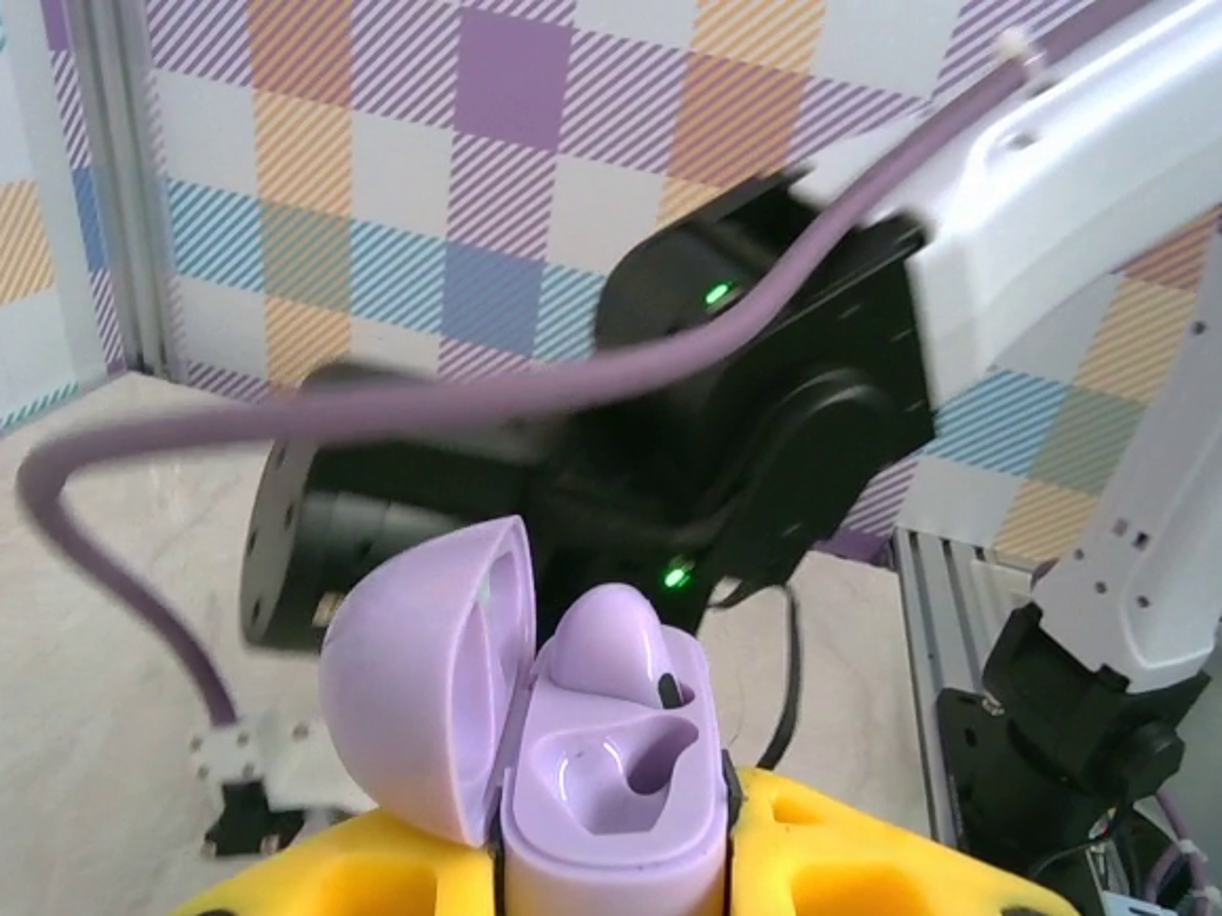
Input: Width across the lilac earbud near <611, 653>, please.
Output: 1.2 centimetres
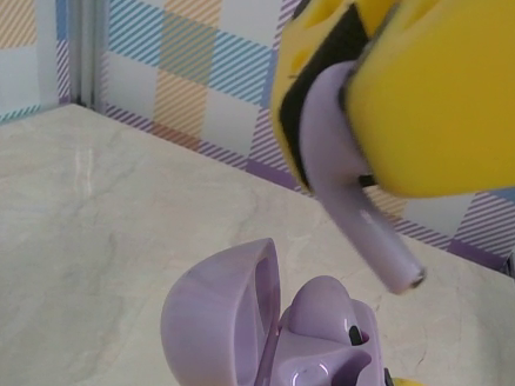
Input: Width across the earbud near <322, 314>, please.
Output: 1.2 centimetres
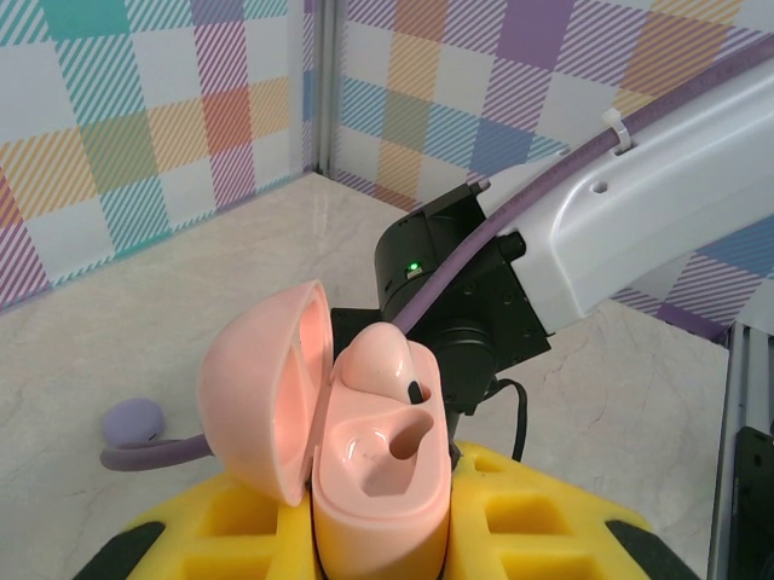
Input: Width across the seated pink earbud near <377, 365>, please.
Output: 1.3 centimetres
